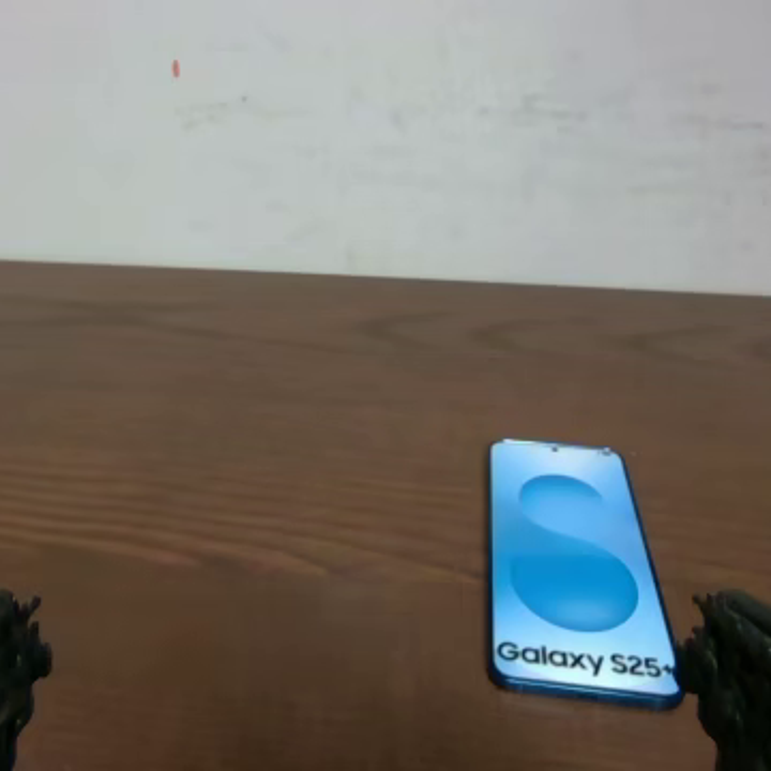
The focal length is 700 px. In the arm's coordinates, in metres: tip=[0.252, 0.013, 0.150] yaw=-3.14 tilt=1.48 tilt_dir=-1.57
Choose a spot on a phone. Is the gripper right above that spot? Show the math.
Phone: at (581, 643)
Spot straight below the gripper: below the image
Gap right in the image: about 0.095 m
Gap up in the image: about 0.121 m
Image right, in the arm's axes = (cos(yaw), sin(yaw)) = (cos(-3.14), sin(-3.14)) = (-1.000, -0.002)
Image up, in the arm's axes = (-sin(yaw), cos(yaw)) = (0.002, -1.000)
Move = gap right * image right + gap up * image up = 0.095 * (-1.000, -0.002) + 0.121 * (0.002, -1.000) = (-0.095, -0.121) m
Goal = tip + move = (0.252, 0.013) + (-0.095, -0.121) = (0.157, -0.108) m
Length of the move = sqrt((-0.095)^2 + (-0.121)^2) = 0.154 m
Lined up (within 0.02 m)? 0.154 >= 0.02, so no
